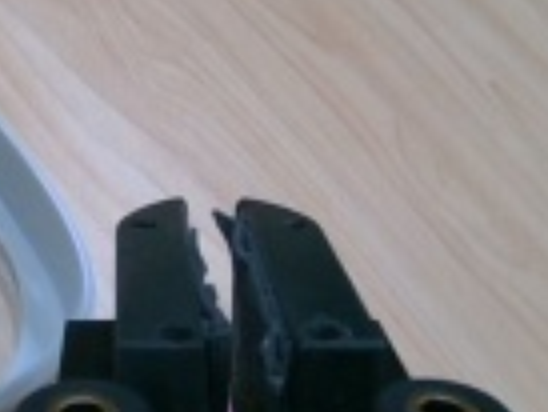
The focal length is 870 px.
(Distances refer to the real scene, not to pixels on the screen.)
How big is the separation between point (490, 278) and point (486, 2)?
172 mm

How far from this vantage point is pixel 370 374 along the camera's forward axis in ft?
0.256

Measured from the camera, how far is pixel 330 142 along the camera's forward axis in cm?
34.4

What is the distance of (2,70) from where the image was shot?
1.028 ft

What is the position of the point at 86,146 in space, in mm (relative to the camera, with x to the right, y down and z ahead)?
(-67, -21, 303)

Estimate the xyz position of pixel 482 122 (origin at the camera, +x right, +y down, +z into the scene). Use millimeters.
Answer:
(85, -35, 382)

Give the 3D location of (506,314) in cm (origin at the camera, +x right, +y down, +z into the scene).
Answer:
(7.9, 3.8, 31.8)

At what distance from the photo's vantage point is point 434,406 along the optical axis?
0.074m

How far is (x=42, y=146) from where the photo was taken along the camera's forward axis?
11.68 inches

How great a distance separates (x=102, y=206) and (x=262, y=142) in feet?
0.238

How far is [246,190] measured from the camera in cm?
31.5

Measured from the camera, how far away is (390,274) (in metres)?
0.312

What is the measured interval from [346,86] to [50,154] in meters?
0.134

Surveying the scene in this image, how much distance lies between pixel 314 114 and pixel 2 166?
197 mm

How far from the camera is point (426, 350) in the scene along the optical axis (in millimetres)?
296

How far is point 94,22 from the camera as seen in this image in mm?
346

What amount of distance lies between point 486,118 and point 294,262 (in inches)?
12.06
